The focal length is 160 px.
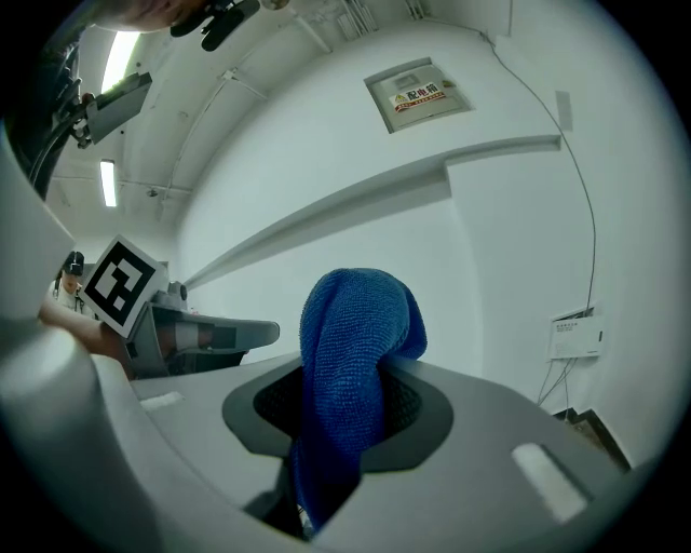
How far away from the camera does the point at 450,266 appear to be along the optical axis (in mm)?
705

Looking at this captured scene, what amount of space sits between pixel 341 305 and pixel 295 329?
1.235 meters

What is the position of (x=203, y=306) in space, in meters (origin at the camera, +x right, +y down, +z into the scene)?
(-2.461, 0.561, 2.272)

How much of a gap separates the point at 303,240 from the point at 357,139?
2.334 ft

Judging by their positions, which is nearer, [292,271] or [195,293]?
[292,271]

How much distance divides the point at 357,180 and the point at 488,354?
1.068 m

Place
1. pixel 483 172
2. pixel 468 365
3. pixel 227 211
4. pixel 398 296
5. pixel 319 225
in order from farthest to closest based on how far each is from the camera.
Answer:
1. pixel 227 211
2. pixel 319 225
3. pixel 468 365
4. pixel 483 172
5. pixel 398 296

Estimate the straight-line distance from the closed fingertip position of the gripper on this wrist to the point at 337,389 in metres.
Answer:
0.035

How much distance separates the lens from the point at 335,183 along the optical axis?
78.5 centimetres

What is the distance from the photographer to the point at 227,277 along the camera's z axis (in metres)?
1.711

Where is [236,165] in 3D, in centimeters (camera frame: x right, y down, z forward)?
(-110.1, -109.8, 129.3)

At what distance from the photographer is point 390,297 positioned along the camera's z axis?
0.096 metres

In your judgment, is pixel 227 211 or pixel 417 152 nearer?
pixel 417 152

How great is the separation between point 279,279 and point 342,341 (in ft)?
4.211

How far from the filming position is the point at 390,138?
2.090 ft

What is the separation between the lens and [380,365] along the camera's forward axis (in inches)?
3.28

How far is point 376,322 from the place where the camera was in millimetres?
85

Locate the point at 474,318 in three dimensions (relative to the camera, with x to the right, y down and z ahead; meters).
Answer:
(0.625, 0.215, 0.656)

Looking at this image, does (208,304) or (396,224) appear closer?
(396,224)

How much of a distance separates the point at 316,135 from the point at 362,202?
531 mm

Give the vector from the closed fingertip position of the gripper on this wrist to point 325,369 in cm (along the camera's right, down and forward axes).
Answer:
(-0.4, -0.2, -2.7)

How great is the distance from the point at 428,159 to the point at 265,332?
2.763 ft

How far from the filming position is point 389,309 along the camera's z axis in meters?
0.092

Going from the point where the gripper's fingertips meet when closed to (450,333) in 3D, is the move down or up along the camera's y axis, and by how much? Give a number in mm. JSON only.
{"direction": "down", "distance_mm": 245}

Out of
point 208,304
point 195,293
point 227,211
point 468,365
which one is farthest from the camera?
point 195,293

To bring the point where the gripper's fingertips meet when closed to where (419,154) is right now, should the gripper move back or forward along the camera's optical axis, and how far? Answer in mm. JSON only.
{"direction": "forward", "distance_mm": 479}

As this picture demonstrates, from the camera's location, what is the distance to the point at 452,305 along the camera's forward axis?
0.705 m
